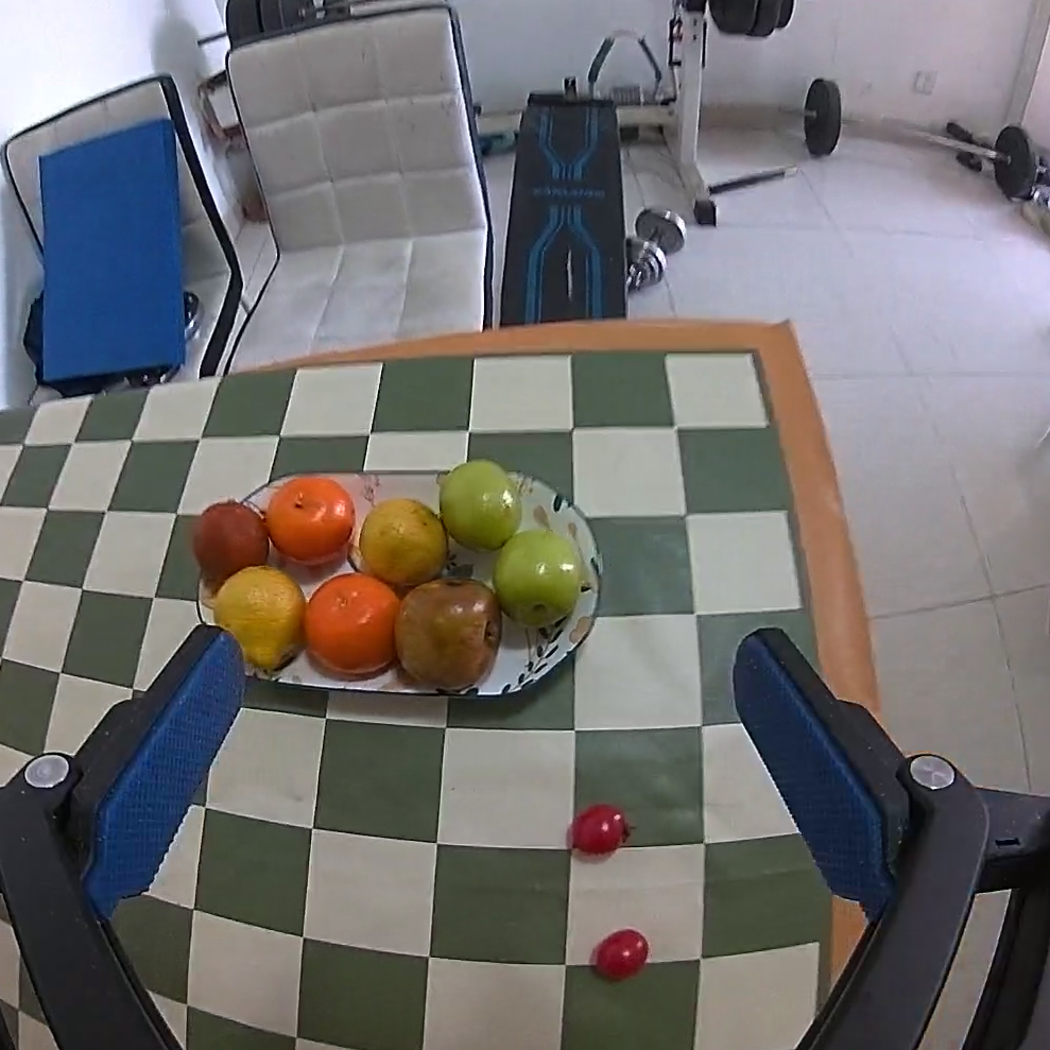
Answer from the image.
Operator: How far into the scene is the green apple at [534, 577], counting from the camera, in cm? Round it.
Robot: 37 cm
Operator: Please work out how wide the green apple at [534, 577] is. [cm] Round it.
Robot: 5 cm
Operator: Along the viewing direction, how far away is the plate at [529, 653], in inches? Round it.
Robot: 15 in
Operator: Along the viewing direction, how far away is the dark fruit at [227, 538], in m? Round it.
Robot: 0.40 m
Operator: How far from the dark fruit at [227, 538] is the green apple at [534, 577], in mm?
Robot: 198 mm
